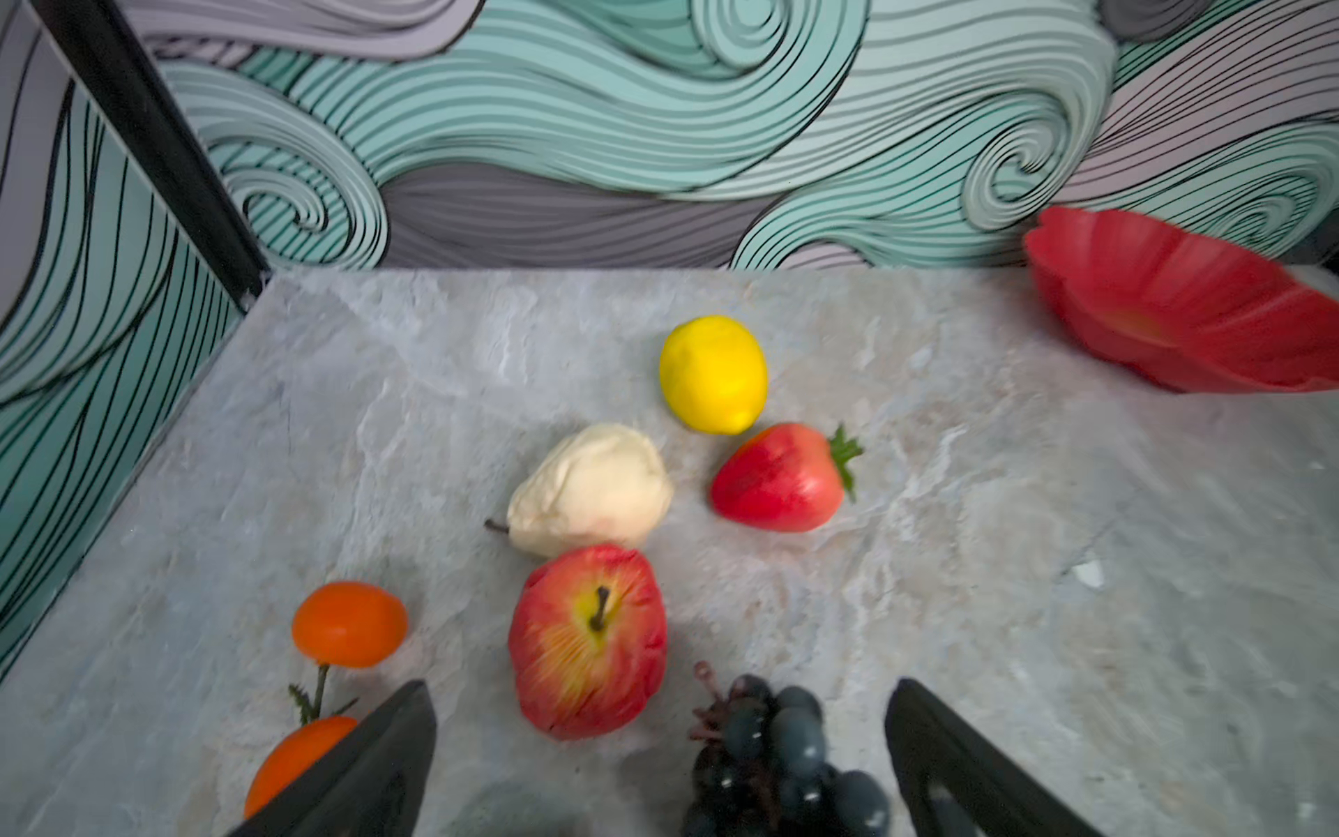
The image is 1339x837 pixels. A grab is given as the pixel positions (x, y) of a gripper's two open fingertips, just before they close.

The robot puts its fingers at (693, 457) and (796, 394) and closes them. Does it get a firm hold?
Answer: No

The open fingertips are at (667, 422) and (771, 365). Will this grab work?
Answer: Yes

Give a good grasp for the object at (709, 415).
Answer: [[653, 359], [774, 407]]

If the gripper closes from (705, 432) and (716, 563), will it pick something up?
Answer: No

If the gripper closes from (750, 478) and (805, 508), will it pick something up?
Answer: No

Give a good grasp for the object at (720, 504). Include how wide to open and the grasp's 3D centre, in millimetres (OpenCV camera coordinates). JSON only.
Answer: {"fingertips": [[716, 459], [843, 529]], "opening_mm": 80, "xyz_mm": [68, 36, 273]}

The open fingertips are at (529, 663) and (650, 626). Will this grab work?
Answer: No

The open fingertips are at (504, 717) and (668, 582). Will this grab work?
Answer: Yes

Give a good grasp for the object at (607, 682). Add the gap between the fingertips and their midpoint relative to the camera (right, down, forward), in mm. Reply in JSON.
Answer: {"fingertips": [[485, 670], [688, 620]], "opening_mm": 85, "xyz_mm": [-29, 85, 195]}

